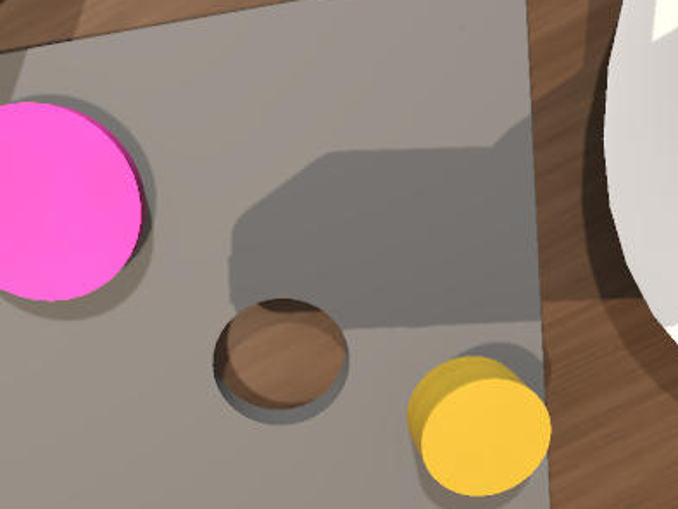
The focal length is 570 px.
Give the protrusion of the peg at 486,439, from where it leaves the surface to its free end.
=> approx. 0.7 inches
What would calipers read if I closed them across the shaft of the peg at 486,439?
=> approx. 1.6 inches
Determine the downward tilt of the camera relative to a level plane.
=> approx. 75°
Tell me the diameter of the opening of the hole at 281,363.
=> approx. 1.7 inches
